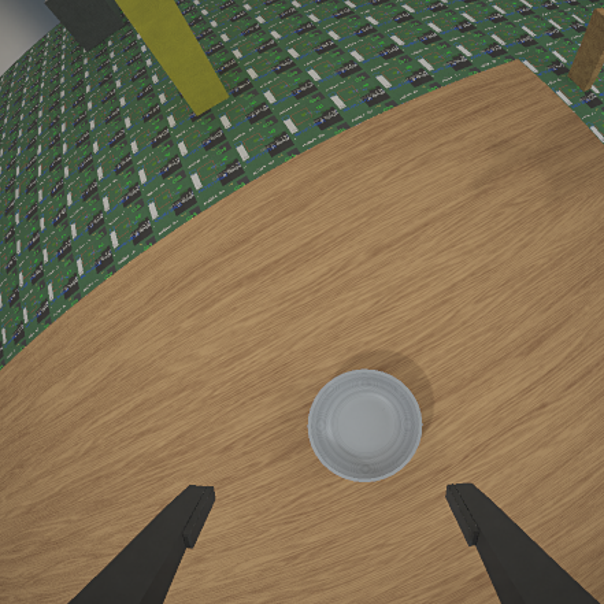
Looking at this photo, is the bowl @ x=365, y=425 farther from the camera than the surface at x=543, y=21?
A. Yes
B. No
B
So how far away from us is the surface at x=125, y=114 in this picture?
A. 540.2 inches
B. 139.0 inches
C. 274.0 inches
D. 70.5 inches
D
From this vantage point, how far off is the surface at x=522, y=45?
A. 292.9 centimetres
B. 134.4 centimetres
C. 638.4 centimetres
B
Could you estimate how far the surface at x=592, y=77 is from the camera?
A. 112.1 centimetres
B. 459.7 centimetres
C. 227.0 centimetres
A
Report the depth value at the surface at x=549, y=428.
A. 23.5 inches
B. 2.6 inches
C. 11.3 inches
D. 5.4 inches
C
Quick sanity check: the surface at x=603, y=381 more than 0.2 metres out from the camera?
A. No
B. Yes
B
